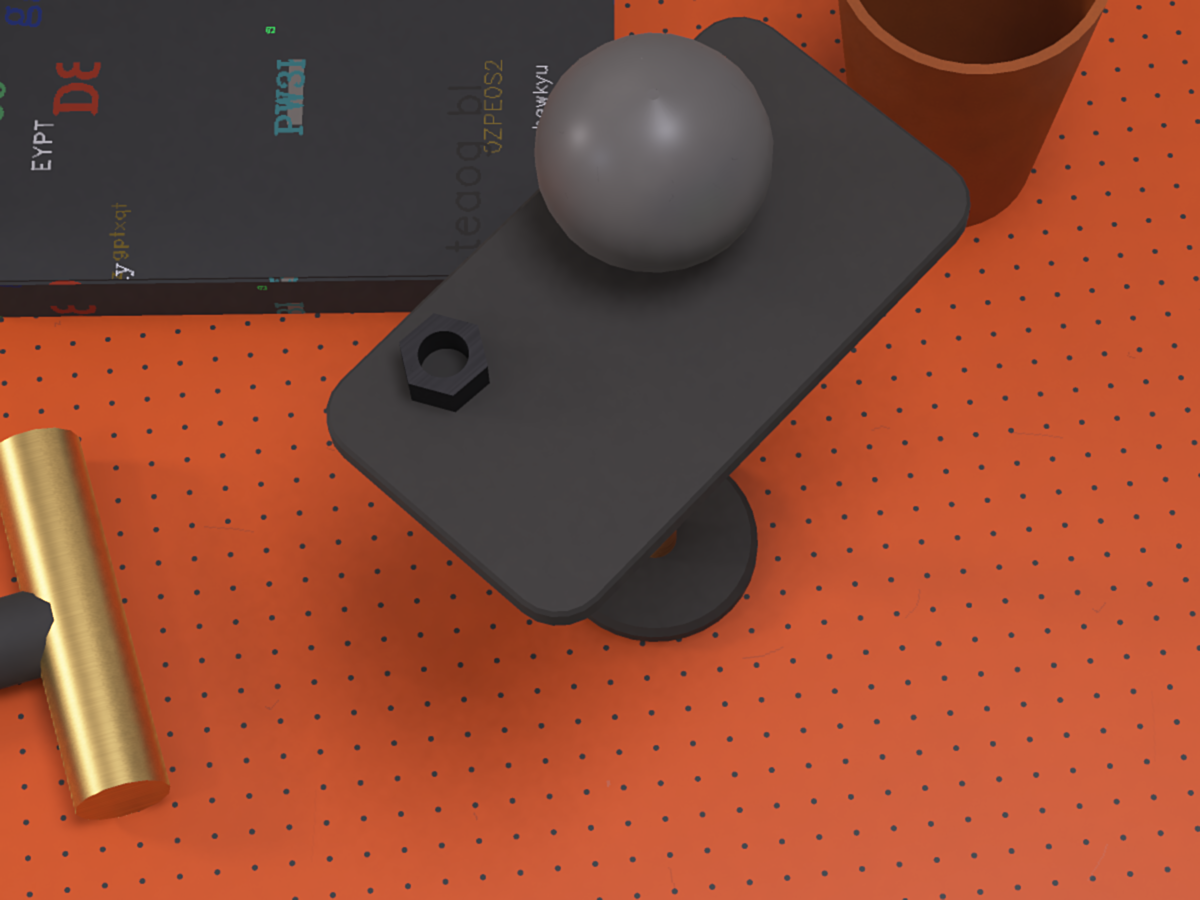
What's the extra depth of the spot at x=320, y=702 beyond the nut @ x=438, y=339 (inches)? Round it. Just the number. 6
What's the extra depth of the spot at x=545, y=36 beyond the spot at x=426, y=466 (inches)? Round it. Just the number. 8
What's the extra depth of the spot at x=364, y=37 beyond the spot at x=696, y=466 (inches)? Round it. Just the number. 8
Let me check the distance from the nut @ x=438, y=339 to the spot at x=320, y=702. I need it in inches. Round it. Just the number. 7
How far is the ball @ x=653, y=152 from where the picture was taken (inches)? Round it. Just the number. 29
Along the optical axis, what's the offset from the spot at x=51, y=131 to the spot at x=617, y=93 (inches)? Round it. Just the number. -9
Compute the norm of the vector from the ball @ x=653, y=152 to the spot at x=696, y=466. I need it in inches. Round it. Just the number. 3
